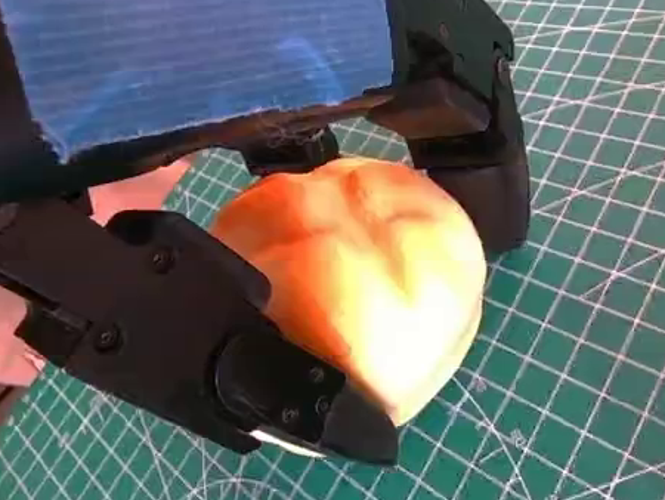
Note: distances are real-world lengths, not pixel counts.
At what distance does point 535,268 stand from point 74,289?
118 millimetres

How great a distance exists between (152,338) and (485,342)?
95 millimetres

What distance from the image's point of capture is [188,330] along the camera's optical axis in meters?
0.086

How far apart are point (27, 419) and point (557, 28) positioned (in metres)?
0.237

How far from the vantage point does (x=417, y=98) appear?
0.353 feet

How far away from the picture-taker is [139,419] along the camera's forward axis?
7.77 inches

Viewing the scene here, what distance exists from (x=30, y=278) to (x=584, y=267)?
5.00 inches

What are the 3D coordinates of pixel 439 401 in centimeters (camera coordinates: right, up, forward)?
(2.8, -3.9, 15.0)

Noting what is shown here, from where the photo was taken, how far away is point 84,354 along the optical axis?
3.08 inches

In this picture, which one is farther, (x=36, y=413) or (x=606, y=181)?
(x=36, y=413)

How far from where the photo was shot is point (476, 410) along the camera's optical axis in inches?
5.70

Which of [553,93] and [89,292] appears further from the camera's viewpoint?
[553,93]

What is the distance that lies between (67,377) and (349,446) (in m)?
0.160

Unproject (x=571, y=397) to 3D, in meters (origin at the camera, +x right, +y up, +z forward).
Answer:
(0.056, -0.035, 0.135)

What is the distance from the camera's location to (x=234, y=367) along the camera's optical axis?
88 millimetres

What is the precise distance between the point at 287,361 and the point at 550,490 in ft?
0.247

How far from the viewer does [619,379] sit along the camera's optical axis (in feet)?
0.432

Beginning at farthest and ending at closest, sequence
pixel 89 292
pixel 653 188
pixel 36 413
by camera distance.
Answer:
pixel 36 413 → pixel 653 188 → pixel 89 292

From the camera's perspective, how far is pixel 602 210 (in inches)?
6.01

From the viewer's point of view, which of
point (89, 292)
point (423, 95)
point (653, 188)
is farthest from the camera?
point (653, 188)

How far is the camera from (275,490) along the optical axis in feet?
0.531

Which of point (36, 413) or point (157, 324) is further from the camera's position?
point (36, 413)

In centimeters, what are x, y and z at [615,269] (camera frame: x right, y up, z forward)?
(7.2, -0.5, 14.3)
